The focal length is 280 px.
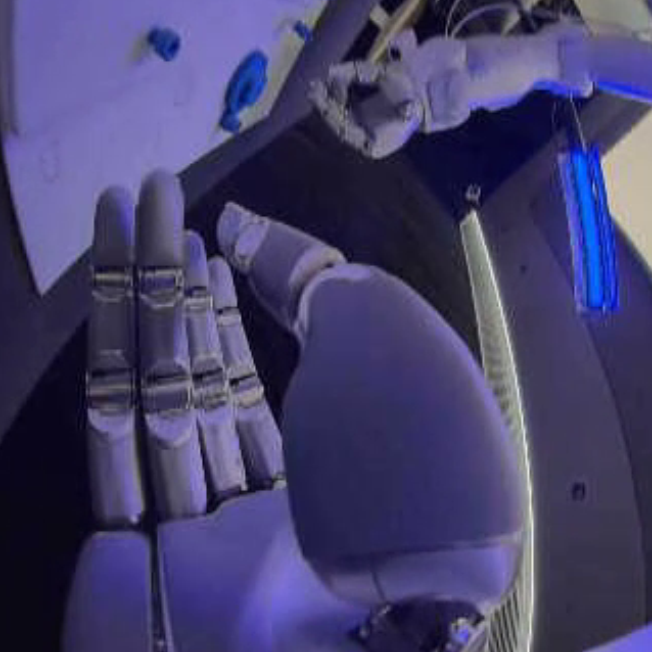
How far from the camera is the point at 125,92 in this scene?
0.380 ft

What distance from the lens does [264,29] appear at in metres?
0.206

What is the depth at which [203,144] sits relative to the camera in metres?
0.267

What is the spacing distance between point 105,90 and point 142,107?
0.138 feet

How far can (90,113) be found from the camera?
0.100 metres

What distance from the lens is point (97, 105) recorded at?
0.330 feet

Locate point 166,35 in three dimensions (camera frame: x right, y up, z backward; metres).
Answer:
(-0.081, 0.125, -0.099)

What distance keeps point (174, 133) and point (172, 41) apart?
0.366ft

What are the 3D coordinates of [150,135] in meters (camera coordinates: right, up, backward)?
(-0.135, 0.121, -0.168)

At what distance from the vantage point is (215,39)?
0.158 meters

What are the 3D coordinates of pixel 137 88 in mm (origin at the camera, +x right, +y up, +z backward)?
(-115, 121, -123)

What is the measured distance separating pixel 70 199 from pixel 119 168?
4.6cm

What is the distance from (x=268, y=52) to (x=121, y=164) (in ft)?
0.659

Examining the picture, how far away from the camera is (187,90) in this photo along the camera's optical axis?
0.570 feet

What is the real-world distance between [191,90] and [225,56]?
0.042m

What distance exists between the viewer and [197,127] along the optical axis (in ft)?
0.755

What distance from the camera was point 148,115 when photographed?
0.493 ft

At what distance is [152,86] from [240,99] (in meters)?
0.132
